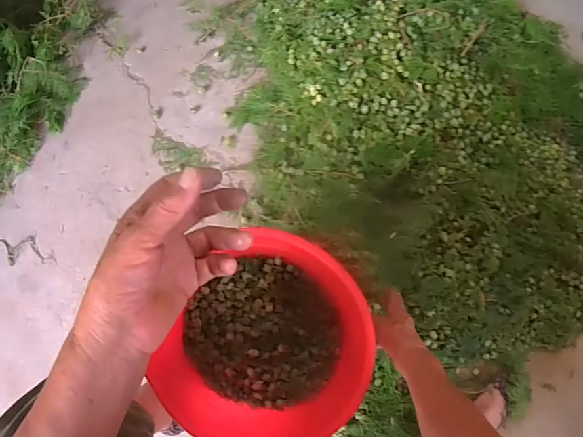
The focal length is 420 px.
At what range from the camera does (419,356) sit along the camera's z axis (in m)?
0.477

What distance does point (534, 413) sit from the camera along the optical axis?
2.287 ft

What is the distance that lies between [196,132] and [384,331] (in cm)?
50.8

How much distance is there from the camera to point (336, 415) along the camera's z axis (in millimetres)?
458

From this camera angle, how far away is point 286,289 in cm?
57.4

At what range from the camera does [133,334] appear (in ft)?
0.795

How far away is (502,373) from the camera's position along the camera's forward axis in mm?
681

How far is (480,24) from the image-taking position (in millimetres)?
745

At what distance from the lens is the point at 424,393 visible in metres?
0.412

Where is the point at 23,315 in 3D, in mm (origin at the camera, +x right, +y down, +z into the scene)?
(-567, 182, 724)

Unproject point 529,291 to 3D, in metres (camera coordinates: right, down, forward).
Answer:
(0.455, 0.135, 0.703)

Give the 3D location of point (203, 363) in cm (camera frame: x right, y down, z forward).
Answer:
(-12.9, 20.4, 56.4)

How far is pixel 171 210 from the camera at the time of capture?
0.253m

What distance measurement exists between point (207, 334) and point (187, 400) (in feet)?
0.324

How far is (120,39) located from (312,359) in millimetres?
777
